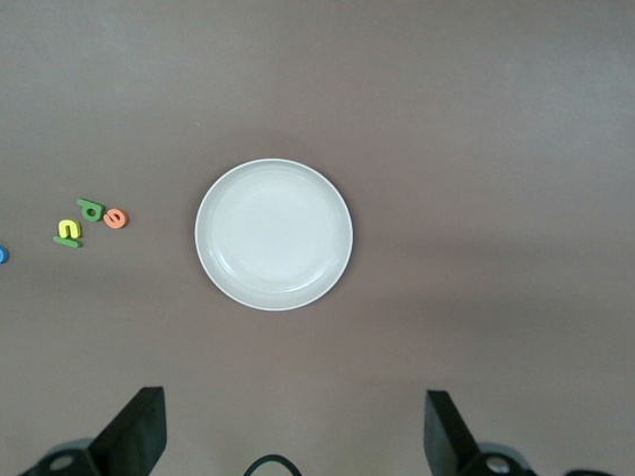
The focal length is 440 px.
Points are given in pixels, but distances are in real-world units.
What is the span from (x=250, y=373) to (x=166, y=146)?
0.332 metres

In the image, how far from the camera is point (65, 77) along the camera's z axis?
21.25 inches

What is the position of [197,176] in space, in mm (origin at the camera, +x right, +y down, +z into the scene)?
(-153, -79, 568)

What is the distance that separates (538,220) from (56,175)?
630mm

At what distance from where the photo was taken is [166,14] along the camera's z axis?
1.714 ft

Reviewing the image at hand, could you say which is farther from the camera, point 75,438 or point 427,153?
point 75,438

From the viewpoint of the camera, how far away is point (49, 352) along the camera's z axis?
0.627m

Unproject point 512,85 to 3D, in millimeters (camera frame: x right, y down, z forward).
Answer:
(242, -190, 540)

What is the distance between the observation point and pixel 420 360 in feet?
2.060

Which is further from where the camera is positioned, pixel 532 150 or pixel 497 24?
pixel 532 150

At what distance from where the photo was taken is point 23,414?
0.651m

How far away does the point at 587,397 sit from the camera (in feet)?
2.105

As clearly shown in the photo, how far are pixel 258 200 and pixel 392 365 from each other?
0.988ft

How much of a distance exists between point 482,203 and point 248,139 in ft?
1.029

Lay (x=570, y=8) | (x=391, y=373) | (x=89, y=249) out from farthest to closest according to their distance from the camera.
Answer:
(x=391, y=373)
(x=89, y=249)
(x=570, y=8)

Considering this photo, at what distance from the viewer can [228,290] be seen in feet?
1.933

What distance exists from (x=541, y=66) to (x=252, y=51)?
35.4 cm

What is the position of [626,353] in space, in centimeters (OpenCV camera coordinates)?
(44.9, 16.8, 62.5)

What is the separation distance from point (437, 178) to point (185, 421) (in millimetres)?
502

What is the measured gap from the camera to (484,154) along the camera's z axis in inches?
22.05

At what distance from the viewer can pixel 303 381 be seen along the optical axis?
2.090ft

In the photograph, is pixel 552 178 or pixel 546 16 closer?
pixel 546 16

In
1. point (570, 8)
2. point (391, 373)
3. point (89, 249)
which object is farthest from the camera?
point (391, 373)
